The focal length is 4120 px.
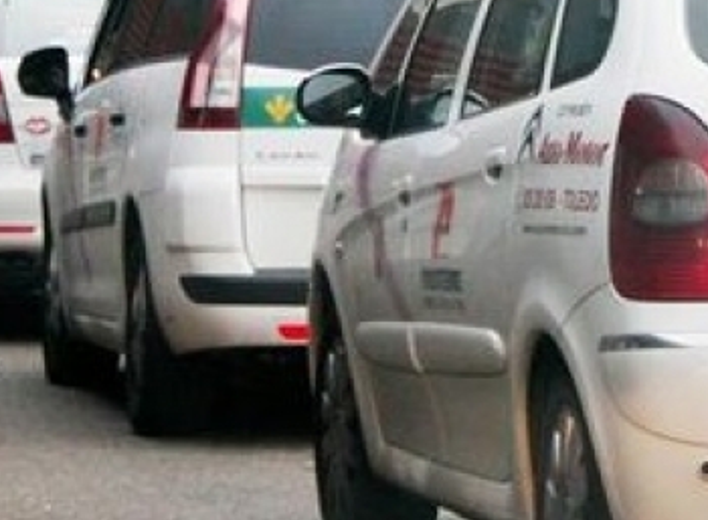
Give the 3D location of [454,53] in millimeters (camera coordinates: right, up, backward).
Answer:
(228, 470, -9380)

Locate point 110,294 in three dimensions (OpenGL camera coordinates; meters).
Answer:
(-0.82, -0.12, -13.81)

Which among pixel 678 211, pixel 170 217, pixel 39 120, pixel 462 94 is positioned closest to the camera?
pixel 678 211

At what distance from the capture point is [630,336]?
25.0 feet

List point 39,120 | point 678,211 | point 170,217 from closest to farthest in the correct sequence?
point 678,211, point 170,217, point 39,120

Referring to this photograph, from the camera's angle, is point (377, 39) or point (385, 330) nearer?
point (385, 330)

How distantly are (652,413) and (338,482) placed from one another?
2.79 metres

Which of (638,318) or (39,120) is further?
(39,120)

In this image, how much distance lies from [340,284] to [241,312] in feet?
7.68

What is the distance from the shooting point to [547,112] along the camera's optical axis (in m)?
8.20

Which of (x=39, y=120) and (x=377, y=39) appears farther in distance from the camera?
(x=39, y=120)

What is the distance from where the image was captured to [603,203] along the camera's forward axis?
7711 mm

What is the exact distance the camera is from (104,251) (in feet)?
45.7

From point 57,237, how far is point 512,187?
6.99 metres

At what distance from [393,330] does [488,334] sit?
93cm

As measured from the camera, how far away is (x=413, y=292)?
30.3 ft

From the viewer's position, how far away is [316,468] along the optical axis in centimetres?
1062

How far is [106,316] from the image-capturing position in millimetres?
13957

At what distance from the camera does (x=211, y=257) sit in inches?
489

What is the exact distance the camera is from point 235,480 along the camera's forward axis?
12.0 m

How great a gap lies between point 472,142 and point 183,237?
3.78 metres

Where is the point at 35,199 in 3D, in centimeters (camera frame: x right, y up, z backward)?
(-132, 25, -1702)

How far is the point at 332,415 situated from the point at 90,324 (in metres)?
4.11
